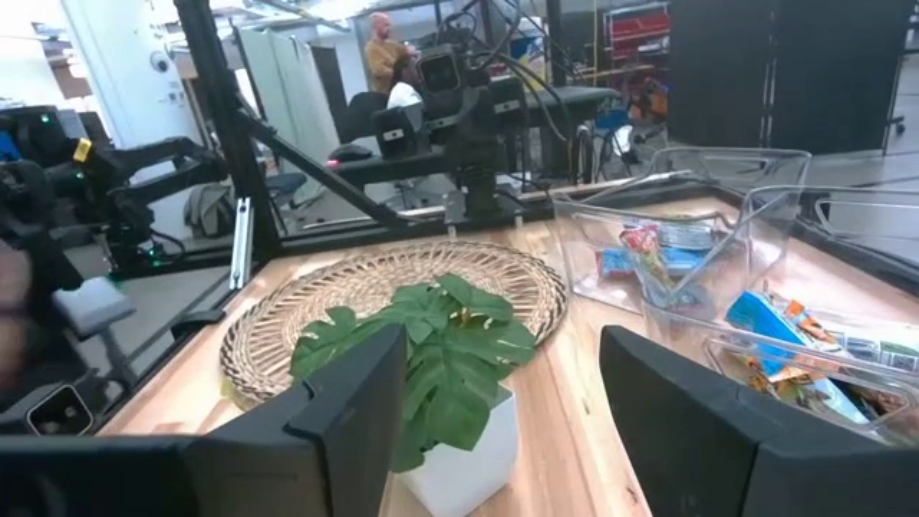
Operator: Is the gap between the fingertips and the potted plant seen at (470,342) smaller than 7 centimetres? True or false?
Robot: false
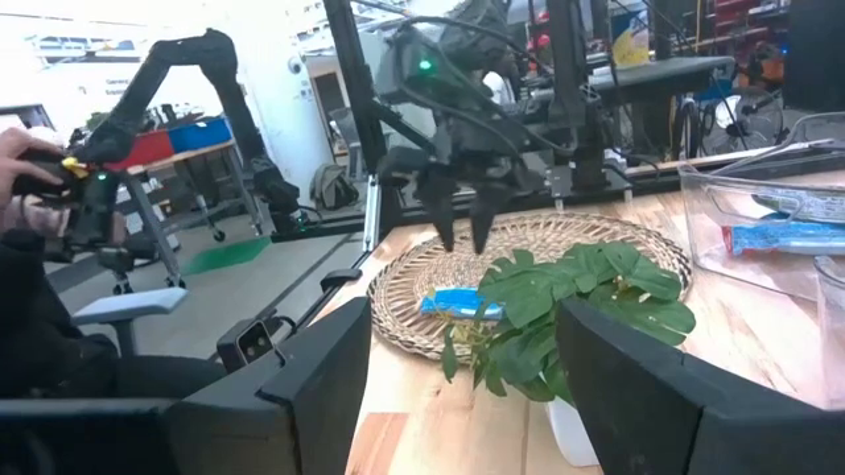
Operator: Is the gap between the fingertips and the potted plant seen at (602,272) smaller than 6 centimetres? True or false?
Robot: false
